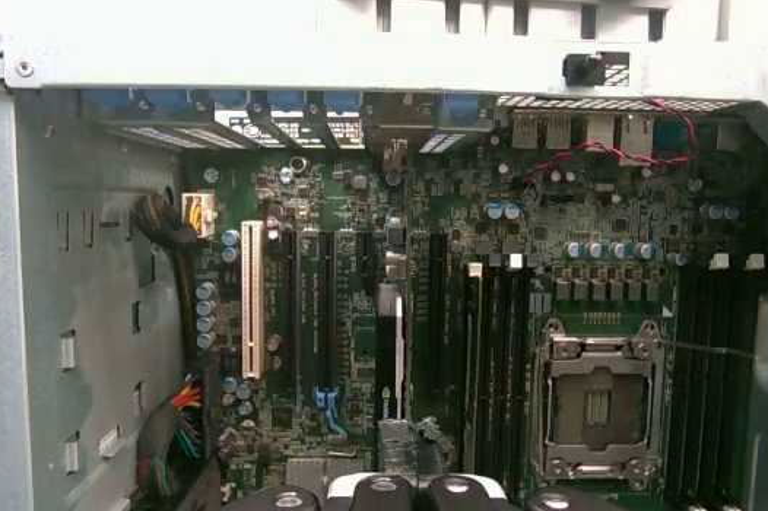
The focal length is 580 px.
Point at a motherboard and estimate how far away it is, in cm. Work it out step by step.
Location: (508, 294)
Edge pixels: (197, 282), (745, 331)
Apparent size = √((745 − 197)² + (331 − 282)²) = 550 px
Actual size ≈ 31.5 cm
Depth = focal length × actual size / apparent size = 580 × 31.5 / 550 = 33.2 cm
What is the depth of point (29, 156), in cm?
17.9
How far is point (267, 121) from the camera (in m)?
0.211
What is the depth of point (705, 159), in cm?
32.1
